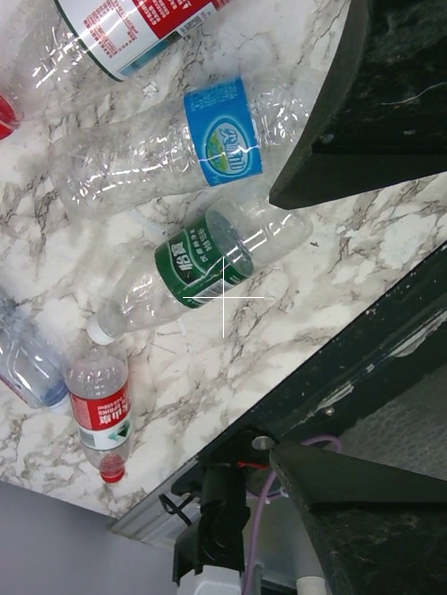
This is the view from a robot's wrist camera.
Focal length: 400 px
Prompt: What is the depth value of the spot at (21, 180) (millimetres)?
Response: Around 338 mm.

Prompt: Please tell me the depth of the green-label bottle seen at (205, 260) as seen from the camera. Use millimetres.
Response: Around 309 mm.

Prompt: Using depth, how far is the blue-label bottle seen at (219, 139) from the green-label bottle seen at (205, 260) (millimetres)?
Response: Around 89 mm.

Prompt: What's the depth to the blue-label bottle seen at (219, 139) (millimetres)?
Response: Around 258 mm.

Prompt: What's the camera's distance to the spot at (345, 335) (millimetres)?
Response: Around 430 mm.

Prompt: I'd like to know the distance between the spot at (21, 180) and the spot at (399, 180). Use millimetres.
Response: Around 315 mm.

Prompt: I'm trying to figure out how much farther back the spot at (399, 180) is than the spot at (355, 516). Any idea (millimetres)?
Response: Around 27 mm.

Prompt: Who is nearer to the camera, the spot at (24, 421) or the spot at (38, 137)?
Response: The spot at (38, 137).

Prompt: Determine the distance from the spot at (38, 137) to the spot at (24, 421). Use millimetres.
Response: Around 377 mm.

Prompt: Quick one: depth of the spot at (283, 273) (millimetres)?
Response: Around 386 mm.

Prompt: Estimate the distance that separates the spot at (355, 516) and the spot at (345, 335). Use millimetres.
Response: Around 350 mm.

